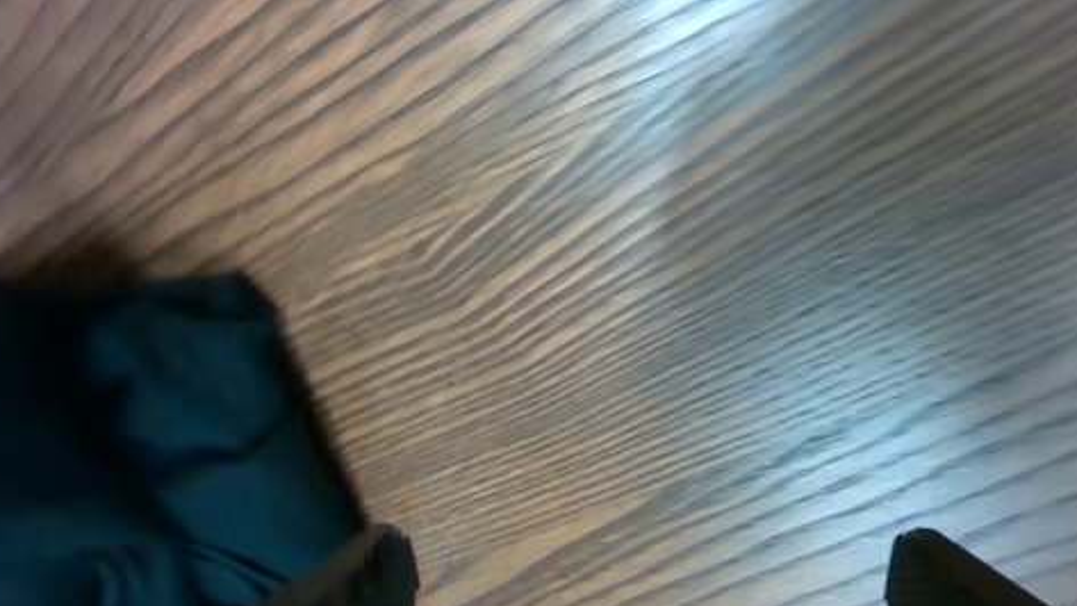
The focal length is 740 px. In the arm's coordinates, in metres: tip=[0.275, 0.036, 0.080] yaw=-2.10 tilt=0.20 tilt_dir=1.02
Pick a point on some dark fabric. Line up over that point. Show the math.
Dark fabric: at (137, 490)
Going straight down, the gripper lands at: (728, 289)
Gap right in the image ~ -0.167 m
Gap up in the image ~ -0.070 m
Image right, in the arm's axes = (cos(yaw), sin(yaw)) = (cos(-2.10), sin(-2.10)) = (-0.505, -0.863)
Image up, in the arm's axes = (-sin(yaw), cos(yaw)) = (0.863, -0.505)
Move = gap right * image right + gap up * image up = -0.167 * (-0.505, -0.863) + (-0.070) * (0.863, -0.505) = (0.024, 0.179) m
Goal = tip + move = (0.275, 0.036) + (0.024, 0.179) = (0.299, 0.215) m
Distance to move = sqrt(0.024**2 + 0.179**2) = 0.181 m
Already lined up (within 0.02 m)? 0.181 >= 0.02, so no
